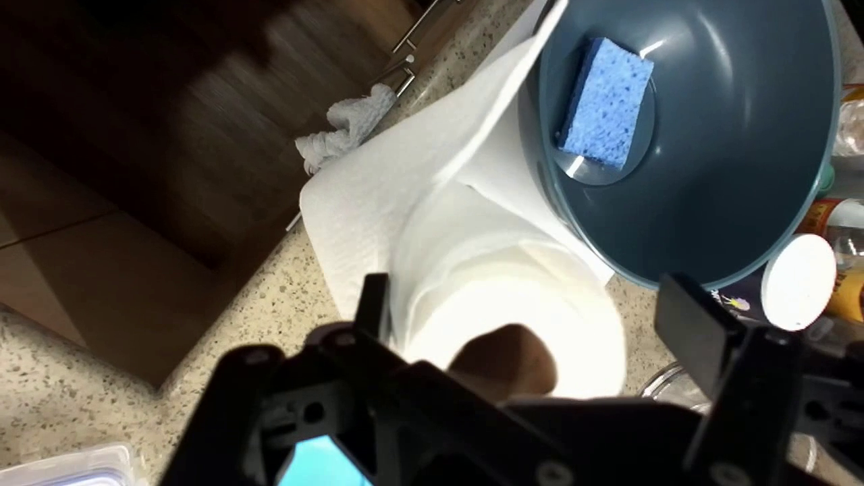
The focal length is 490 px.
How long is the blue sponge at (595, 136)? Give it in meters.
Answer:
I make the blue sponge at (595, 136) about 0.102 m.
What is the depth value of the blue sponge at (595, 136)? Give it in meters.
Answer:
About 0.456 m from the camera.
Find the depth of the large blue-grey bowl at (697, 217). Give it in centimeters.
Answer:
I'd say 45.9 cm.
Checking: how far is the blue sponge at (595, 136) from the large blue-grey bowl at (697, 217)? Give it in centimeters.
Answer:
About 12.1 cm apart.
